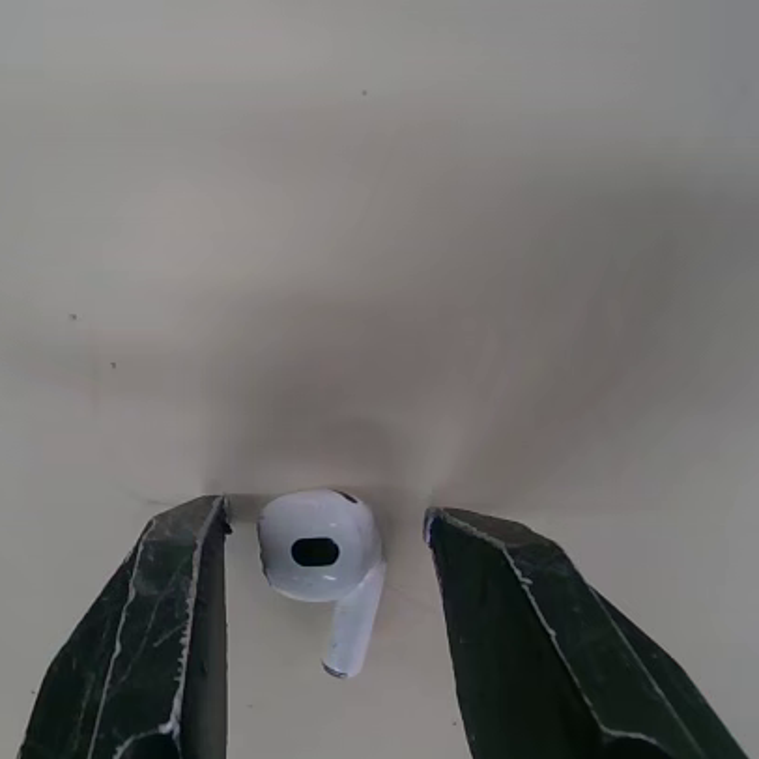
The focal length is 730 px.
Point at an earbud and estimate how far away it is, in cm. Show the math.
Pixel: (316, 533)
Edge pixels: (280, 592), (383, 574)
Size in pixels = √((383 − 280)² + (592 − 574)²) = 105 px
Real size ≈ 1.6 cm
Distance = focal length × real size / size in pixels = 730 × 1.6 / 105 = 11.1 cm
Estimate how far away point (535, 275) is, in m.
0.092
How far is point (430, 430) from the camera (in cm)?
10.1
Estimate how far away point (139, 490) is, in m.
0.106
